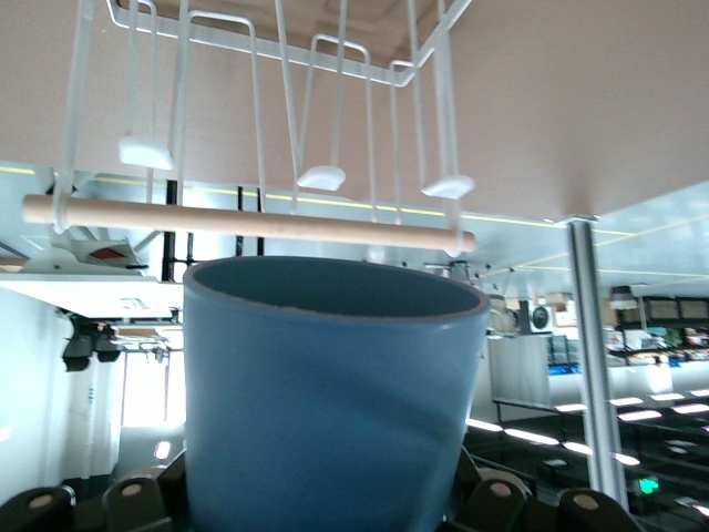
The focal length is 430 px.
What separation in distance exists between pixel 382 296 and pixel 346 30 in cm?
25.8

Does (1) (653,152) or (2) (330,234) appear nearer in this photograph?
(2) (330,234)

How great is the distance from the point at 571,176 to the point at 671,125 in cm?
15.4

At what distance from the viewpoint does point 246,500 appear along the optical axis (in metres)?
0.089

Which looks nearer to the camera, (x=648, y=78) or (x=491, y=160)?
(x=648, y=78)

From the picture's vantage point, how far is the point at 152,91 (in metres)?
0.384

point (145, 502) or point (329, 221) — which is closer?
point (145, 502)

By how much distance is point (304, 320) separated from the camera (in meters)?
0.077

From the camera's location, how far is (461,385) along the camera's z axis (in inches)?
3.70

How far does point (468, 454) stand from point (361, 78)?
33.1 cm

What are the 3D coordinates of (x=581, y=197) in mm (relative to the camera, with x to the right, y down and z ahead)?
(380, -124, 727)

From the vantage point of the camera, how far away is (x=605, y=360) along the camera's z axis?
872 mm

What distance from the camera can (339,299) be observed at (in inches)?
5.71

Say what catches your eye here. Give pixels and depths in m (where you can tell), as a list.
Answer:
- white wire rack (256,67)
- light-blue cup (334,388): 0.080 m

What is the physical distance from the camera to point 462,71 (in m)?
0.374

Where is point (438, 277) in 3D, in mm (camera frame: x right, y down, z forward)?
(24, 2, 130)

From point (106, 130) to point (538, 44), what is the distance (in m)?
0.427

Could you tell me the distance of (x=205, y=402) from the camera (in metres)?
0.091
